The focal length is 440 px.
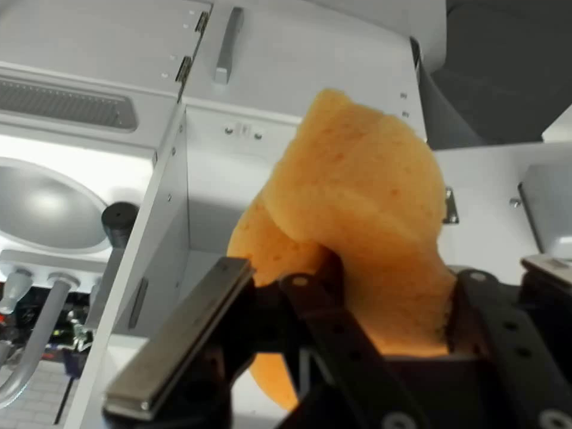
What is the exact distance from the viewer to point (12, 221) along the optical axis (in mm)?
487

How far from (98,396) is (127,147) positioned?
0.655 ft

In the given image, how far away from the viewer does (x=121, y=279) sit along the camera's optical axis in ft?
1.05

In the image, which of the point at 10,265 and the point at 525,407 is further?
the point at 10,265

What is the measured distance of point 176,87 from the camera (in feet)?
1.42

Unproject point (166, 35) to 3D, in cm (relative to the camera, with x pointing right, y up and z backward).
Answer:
(-13.1, 19.7, -48.4)

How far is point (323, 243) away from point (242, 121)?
0.32 m

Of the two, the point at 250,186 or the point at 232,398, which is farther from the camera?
the point at 250,186

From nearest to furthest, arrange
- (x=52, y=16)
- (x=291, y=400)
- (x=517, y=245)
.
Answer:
1. (x=291, y=400)
2. (x=517, y=245)
3. (x=52, y=16)

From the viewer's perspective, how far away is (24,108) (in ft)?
1.26

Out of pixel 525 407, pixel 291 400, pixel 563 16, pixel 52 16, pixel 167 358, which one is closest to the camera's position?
pixel 525 407

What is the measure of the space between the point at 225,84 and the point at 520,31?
747 mm

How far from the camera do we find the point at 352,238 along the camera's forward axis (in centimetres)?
13.8

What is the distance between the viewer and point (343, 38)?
529mm

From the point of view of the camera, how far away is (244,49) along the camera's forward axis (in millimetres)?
487

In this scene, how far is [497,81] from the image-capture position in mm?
991

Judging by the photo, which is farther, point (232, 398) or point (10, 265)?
point (10, 265)

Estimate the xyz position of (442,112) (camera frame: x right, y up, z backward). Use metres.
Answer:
(0.176, 0.114, -0.487)

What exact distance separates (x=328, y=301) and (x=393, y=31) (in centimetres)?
50.1

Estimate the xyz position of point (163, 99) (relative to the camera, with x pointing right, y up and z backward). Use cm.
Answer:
(-11.7, 11.0, -42.1)

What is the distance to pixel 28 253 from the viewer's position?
521 mm

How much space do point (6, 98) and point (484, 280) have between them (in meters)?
0.42

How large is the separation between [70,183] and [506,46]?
904 mm
